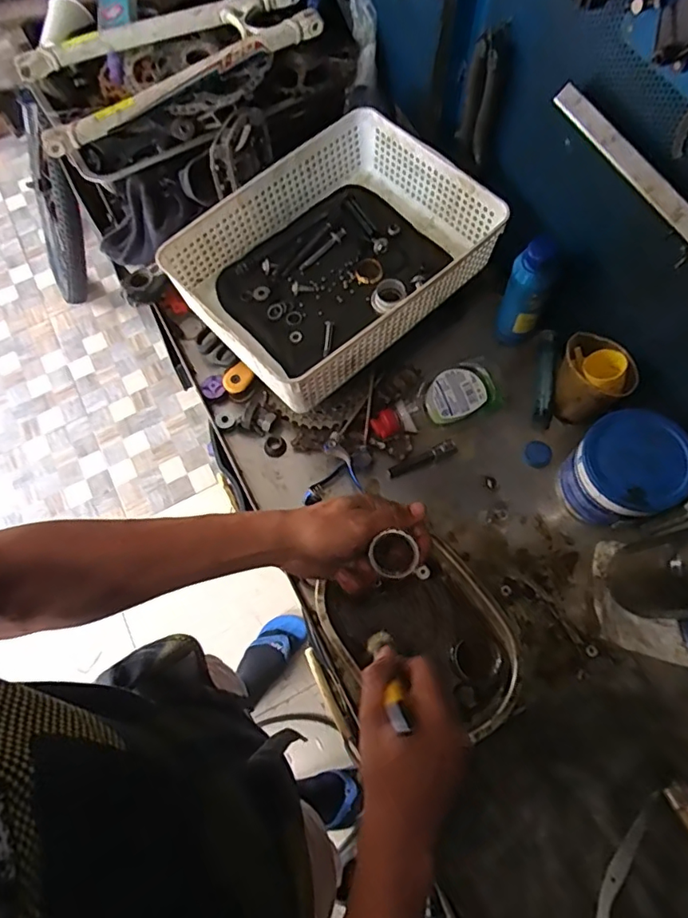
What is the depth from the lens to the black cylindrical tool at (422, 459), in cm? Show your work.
Edges: (389, 475), (456, 445)
Real span parallel to the image plane ≈ 8.6 cm
Span in the image = √((456 − 389)² + (475 − 445)²) = 73 px
Focal length ≈ 540 px
Distance from the camera = focal length × real span / span in the image = 540 × 8.6 / 73 = 63.6 cm
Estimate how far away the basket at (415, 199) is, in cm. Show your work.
Edges: (221, 340), (448, 160)
Real span parallel to the image plane ≈ 34.2 cm
Span in the image = √((448 − 221)² + (340 − 160)²) = 290 px
Distance from the camera = focal length × real span / span in the image = 540 × 34.2 / 290 = 63.7 cm
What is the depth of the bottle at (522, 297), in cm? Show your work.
Edges: (544, 237), (509, 344)
Real span parallel to the image plane ≈ 12.8 cm
Span in the image = √((544 − 509)² + (344 − 237)²) = 113 px
Distance from the camera = focal length × real span / span in the image = 540 × 12.8 / 113 = 61.2 cm
